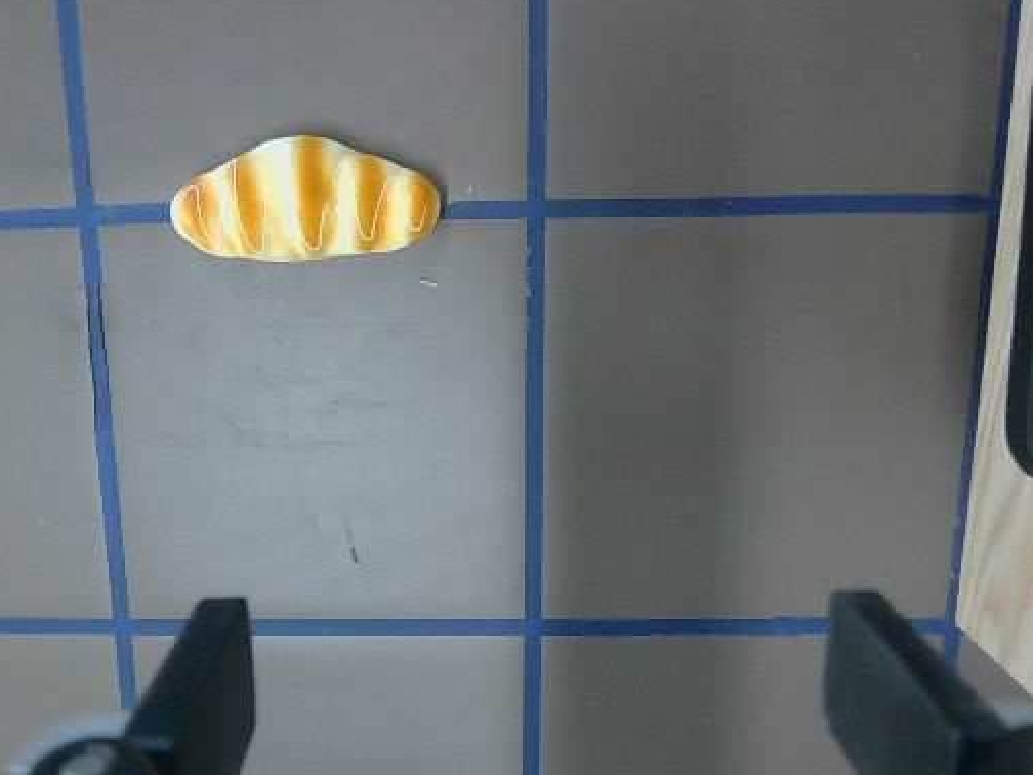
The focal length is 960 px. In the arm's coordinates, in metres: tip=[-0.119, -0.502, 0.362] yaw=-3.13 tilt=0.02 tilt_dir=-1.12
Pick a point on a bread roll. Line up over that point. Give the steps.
Bread roll: at (306, 197)
Spot straight below the gripper: (512, 324)
Offset right in the image ≈ -0.102 m
Offset up in the image ≈ 0.067 m
Image right, in the arm's axes = (cos(yaw), sin(yaw)) = (cos(-3.13), sin(-3.13)) = (-1.000, -0.012)
Image up, in the arm's axes = (-sin(yaw), cos(yaw)) = (0.012, -1.000)
Move = offset right × image right + offset up × image up = -0.102 × (-1.000, -0.012) + 0.067 × (0.012, -1.000) = (0.103, -0.066) m
Target = tip + move = (-0.119, -0.502) + (0.103, -0.066) = (-0.016, -0.568) m
Length of the move = √(0.103² + (-0.066)²) = 0.122 m
Lined up before the move (within 0.02 m)? 0.122 ≥ 0.02, so no
